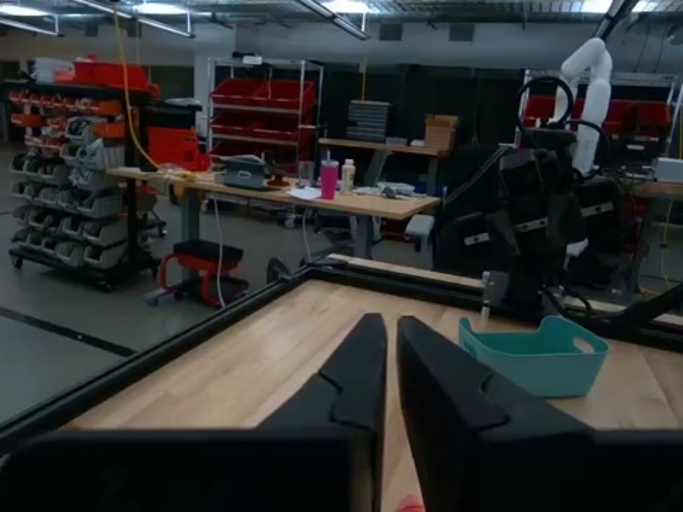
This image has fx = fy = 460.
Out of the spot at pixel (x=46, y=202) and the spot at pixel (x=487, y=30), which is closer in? The spot at pixel (x=46, y=202).
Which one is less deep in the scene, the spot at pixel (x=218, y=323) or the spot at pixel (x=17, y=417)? The spot at pixel (x=17, y=417).
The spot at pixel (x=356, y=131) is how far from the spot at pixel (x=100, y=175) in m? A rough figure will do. 2.6m.
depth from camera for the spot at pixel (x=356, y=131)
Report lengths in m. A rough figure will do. 4.7m.
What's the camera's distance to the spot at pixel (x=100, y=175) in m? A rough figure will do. 2.9m.
